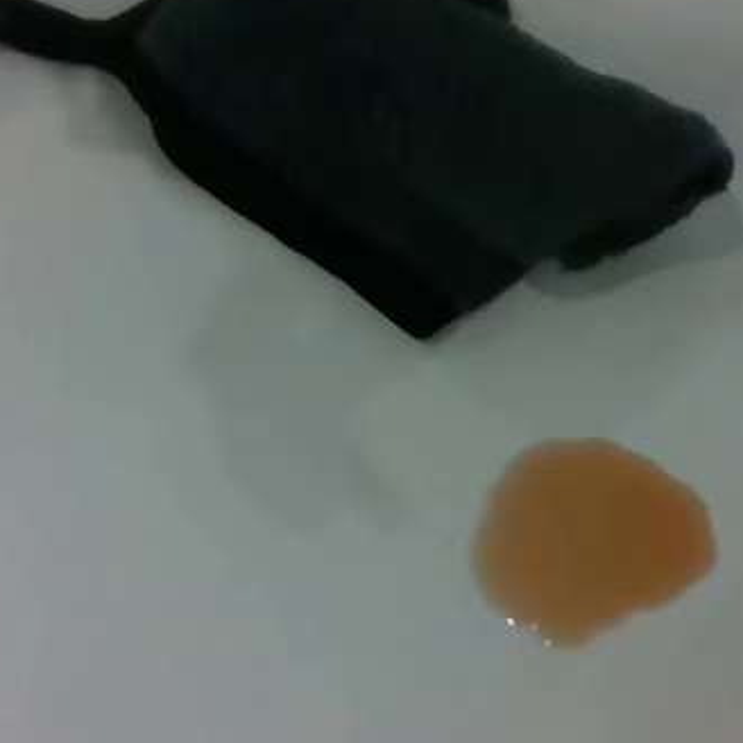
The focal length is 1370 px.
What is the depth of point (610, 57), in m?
0.315
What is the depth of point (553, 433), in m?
0.273
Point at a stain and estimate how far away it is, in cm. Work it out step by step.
Pixel: (592, 537)
Endpoints: (483, 582), (682, 483)
Apparent size = sqrt((682 - 483)^2 + (582 - 483)^2) = 222 px
Actual size ≈ 4.3 cm
Distance from the camera = focal length * actual size / apparent size = 1370 * 4.3 / 222 = 26.5 cm
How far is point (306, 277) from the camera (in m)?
0.292
